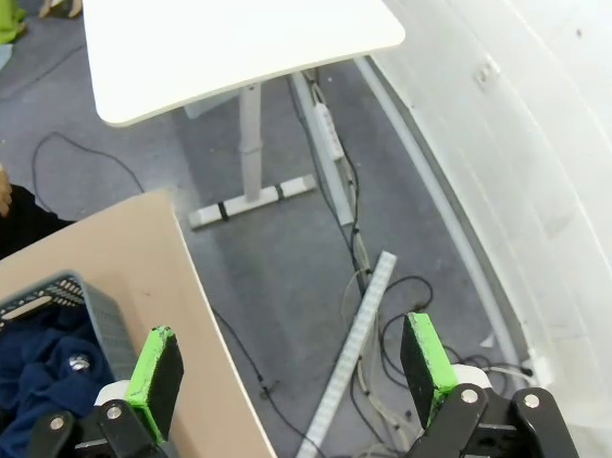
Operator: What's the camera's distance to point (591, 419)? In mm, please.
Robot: The depth is 993mm.
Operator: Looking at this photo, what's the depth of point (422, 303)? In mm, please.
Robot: Roughly 1487mm.
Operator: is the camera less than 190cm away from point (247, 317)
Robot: yes
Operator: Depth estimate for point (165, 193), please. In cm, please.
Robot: 55.8cm.
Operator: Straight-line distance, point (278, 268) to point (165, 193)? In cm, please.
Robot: ~93.3cm
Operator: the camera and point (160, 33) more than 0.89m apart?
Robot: no
